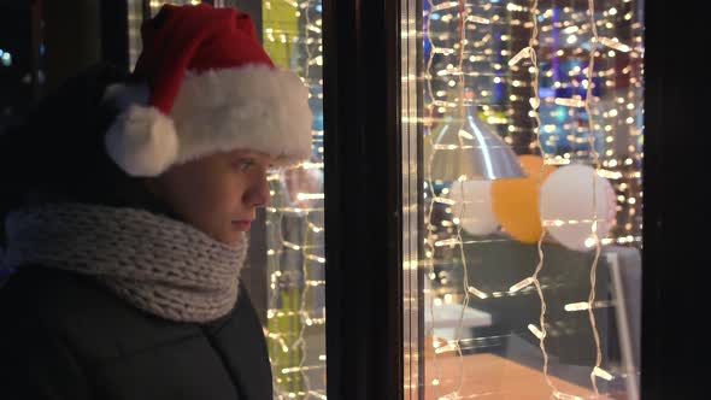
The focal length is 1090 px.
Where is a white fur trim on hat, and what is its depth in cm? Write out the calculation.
Location: (244, 113)
Opposite edges: (172, 111), (311, 116)
Span in the image = sqrt((311 - 172)^2 + (116 - 111)^2) = 139 px
True span: about 17.9 cm
Distance = focal length * true span / span in the image = 1090 * 17.9 / 139 = 140.4 cm
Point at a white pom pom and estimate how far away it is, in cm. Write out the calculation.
Location: (142, 141)
Opposite edges: (112, 125), (175, 159)
Span in the image = sqrt((175 - 112)^2 + (159 - 125)^2) = 72 px
True span: about 8.8 cm
Distance = focal length * true span / span in the image = 1090 * 8.8 / 72 = 133.2 cm
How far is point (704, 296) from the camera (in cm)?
111.4
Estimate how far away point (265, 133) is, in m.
1.423
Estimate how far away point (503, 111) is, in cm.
156.3
